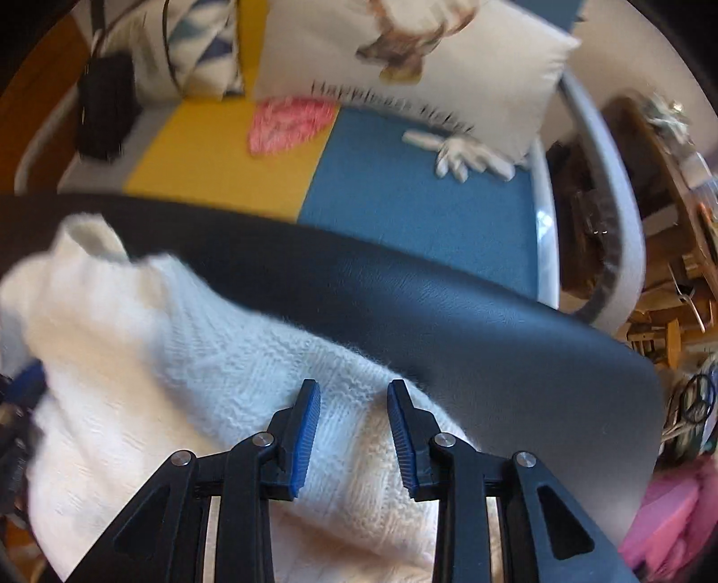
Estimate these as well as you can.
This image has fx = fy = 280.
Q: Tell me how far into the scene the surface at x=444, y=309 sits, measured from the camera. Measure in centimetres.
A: About 15.0 centimeters.
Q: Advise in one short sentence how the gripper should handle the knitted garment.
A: Pinch a fold of the knit gently and lift slowly so the yarn doesn't snag or stretch.
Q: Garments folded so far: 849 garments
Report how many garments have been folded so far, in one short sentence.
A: So far, 849 garments have been folded.
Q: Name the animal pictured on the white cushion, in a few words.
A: A deer with antlers
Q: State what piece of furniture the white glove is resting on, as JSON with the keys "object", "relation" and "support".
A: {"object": "white glove", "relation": "on", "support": "seat with coloured panels"}
